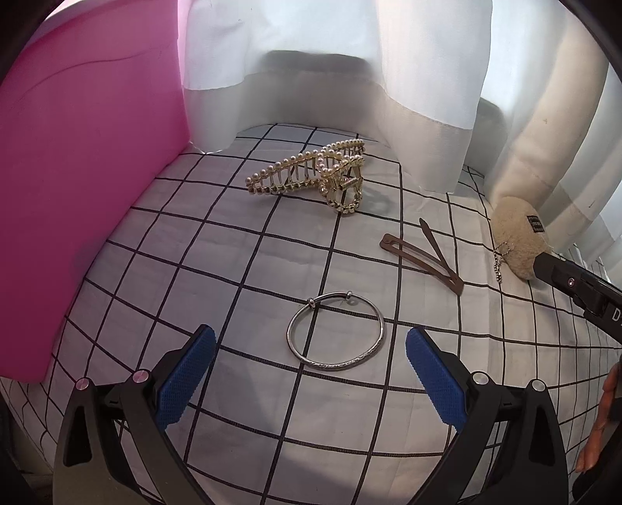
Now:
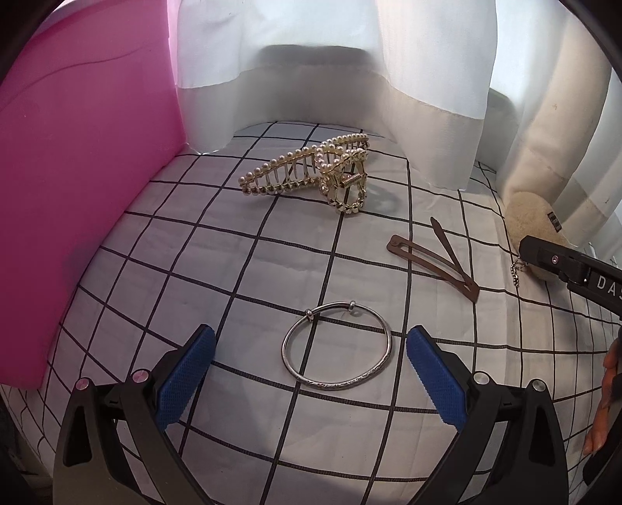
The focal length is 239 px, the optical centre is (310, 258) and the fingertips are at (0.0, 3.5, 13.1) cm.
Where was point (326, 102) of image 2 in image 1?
[325, 107]
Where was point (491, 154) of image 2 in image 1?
[479, 160]
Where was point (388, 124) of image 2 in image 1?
[383, 131]
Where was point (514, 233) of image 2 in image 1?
[498, 233]
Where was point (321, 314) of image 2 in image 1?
[321, 303]
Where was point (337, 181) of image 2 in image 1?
[336, 184]
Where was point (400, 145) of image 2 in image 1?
[394, 150]
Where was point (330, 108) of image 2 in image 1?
[328, 113]
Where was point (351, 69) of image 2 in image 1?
[350, 77]
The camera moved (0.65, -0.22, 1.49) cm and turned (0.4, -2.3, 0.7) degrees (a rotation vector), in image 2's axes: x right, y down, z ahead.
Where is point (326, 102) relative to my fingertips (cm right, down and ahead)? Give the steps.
Same point in image 1: (325, 107)
Lens distortion: too large to triangulate
Depth ~ 20.8 cm
Right of the camera ~ 1.6 cm
Down from the camera ~ -16.2 cm
From the fingertips = (right, down, depth) - fingertips = (1.6, -16.2, 20.8) - (0.0, 3.5, 13.1) = (1.6, -19.7, 7.7) cm
Between the fingers? no
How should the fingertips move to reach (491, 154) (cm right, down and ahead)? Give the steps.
Same point in image 1: (479, 160)
Lens distortion: too large to triangulate
Depth ~ 19.0 cm
Right of the camera ~ 20.1 cm
Down from the camera ~ -11.7 cm
From the fingertips = (right, down, depth) - fingertips = (20.1, -11.7, 19.0) - (0.0, 3.5, 13.1) = (20.1, -15.2, 5.9) cm
Between the fingers? no
